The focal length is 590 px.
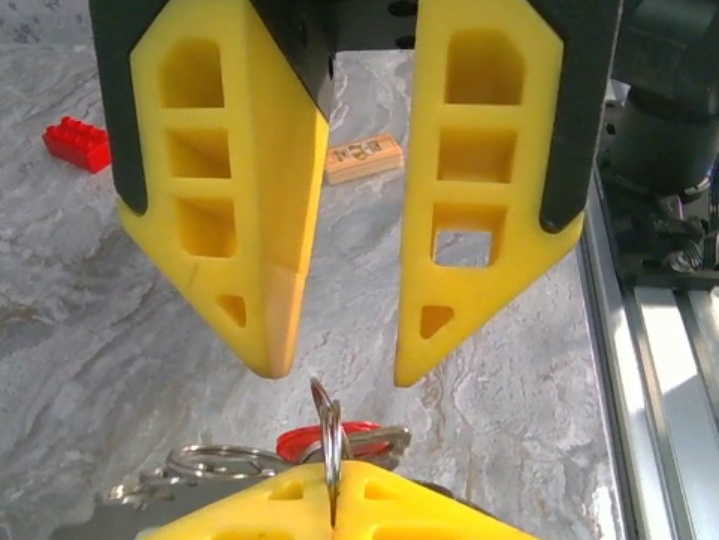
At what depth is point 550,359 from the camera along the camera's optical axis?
0.33 metres

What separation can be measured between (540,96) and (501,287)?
28mm

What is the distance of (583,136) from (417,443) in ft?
0.77

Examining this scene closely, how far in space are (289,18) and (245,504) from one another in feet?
0.27

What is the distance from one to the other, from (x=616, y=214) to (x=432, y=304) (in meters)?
0.34

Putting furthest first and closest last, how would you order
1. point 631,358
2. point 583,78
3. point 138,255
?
point 138,255
point 631,358
point 583,78

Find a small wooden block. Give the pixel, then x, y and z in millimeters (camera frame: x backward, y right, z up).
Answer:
(362, 157), at (-447, 2, 85)

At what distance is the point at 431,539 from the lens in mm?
72

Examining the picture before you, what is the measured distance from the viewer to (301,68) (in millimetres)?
116

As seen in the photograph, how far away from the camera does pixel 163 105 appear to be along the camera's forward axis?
0.300ft

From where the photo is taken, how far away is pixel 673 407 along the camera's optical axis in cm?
30.3

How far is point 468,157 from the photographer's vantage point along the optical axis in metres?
0.09

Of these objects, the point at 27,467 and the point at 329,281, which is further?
the point at 329,281

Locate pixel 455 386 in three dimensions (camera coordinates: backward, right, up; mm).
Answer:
(-314, 50, -62)

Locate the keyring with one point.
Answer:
(328, 419)

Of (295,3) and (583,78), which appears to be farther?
(295,3)

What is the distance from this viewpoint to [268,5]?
0.10 meters

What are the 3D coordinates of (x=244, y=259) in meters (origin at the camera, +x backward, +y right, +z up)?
(-0.095, -0.019, 0.002)

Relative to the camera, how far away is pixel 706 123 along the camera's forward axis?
13.89 inches
